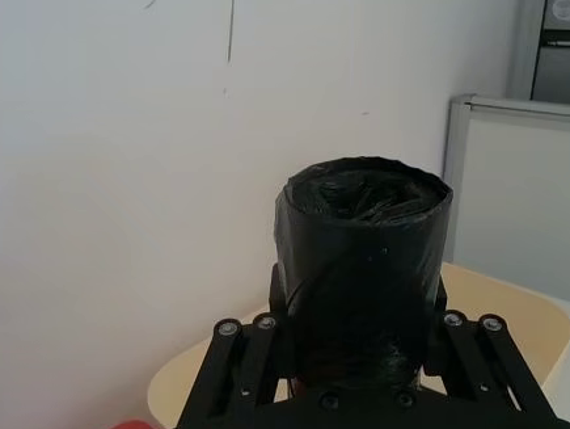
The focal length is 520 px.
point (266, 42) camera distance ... 46 cm
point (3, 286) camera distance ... 34 cm
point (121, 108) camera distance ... 37 cm
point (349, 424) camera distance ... 11 cm
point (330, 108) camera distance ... 55 cm
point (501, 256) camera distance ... 83 cm
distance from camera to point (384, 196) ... 15 cm
